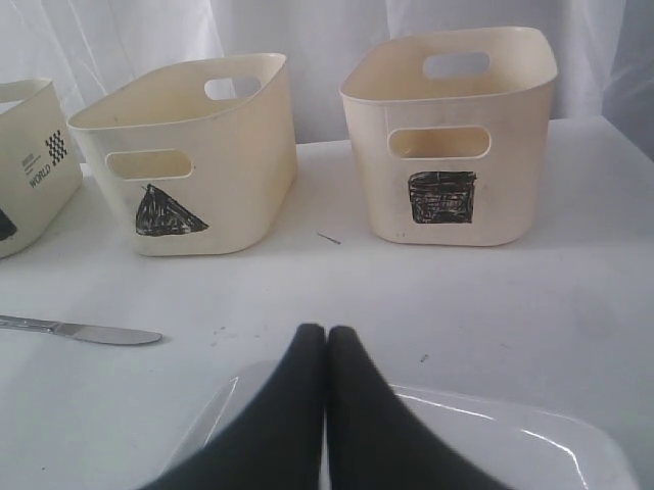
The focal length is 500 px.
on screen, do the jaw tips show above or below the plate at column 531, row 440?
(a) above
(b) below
a
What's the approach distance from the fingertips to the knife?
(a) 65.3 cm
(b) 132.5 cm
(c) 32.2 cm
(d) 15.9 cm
c
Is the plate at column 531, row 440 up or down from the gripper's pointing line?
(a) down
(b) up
a
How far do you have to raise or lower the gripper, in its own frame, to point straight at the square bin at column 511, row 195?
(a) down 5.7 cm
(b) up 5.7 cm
a
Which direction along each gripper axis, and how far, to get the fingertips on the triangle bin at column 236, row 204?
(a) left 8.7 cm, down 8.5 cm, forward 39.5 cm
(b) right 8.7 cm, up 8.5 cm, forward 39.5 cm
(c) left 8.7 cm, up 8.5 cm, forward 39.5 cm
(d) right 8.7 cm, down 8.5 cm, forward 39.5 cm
a
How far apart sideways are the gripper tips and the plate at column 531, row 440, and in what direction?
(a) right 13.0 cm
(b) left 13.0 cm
a
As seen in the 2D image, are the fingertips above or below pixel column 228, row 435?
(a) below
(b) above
b
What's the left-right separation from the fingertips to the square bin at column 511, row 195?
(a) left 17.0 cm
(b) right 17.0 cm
b
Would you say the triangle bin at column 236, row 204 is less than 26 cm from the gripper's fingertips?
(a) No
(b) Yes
a
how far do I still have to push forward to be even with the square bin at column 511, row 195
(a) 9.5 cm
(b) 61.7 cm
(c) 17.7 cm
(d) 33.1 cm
d
